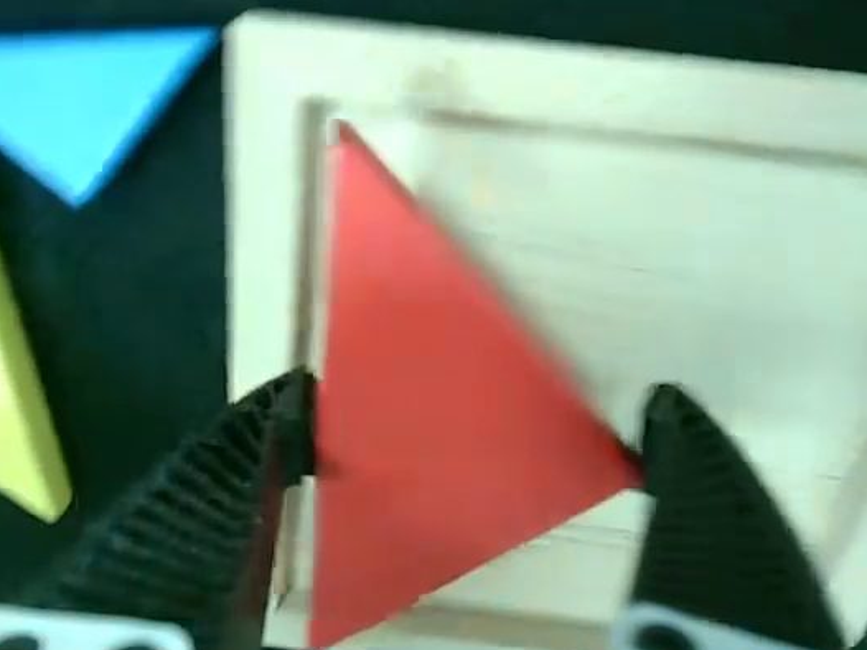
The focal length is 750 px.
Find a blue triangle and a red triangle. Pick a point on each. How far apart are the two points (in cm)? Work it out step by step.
Blue triangle: pixel (65, 101), depth ≈ 11.9 cm
Red triangle: pixel (460, 442), depth ≈ 12.2 cm
Gap across the image ≈ 8.3 cm
Depth gap = 12.2 - 11.9 = 0.3 cm
Straight-line distance = √(gap across the image² + depth gap²) = √(8.3² + 0.3²) = 8.3 cm
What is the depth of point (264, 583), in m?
0.10
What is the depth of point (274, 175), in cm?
11.9
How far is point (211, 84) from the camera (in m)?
0.12
